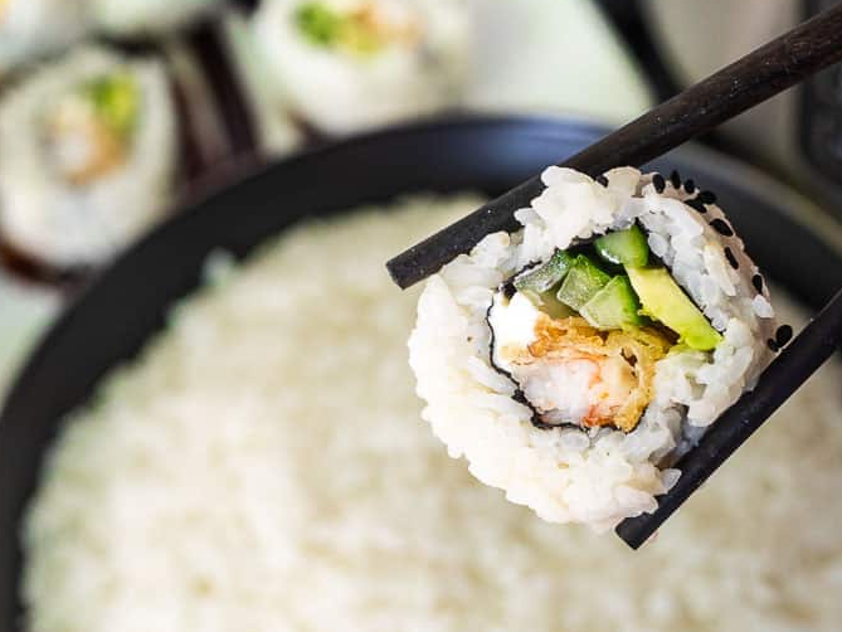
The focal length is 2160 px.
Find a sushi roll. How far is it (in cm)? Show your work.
Pixel: (590, 341)
Edge pixels: (463, 456), (726, 224)
Size in the image = sqrt((726 - 463)^2 + (456 - 224)^2) = 351 px
Physical size ≈ 4.5 cm
Distance = focal length * physical size / size in the image = 2160 * 4.5 / 351 = 27.7 cm
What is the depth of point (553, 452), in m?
0.279
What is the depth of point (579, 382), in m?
0.284
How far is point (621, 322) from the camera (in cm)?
27.7
